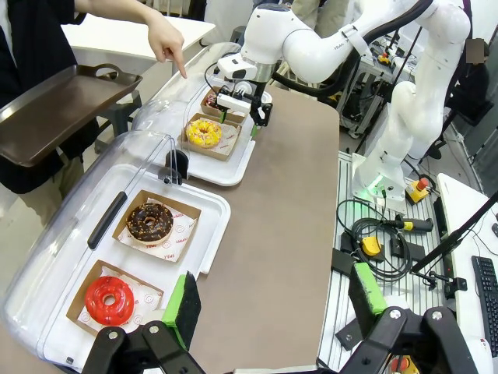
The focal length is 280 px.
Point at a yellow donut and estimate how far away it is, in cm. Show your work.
Position in the image: (203, 132)
Edges: (186, 133), (221, 133)
Apparent size = 221 - 186 = 35 px
True size ≈ 9.5 cm
Distance from the camera = focal length * true size / apparent size = 280 * 9.5 / 35 = 76.0 cm
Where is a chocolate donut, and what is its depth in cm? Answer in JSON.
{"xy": [149, 222], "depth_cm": 53.7}
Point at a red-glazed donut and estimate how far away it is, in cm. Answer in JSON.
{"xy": [114, 315], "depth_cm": 40.5}
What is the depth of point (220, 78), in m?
0.941
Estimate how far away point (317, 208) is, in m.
0.687
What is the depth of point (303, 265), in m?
0.581
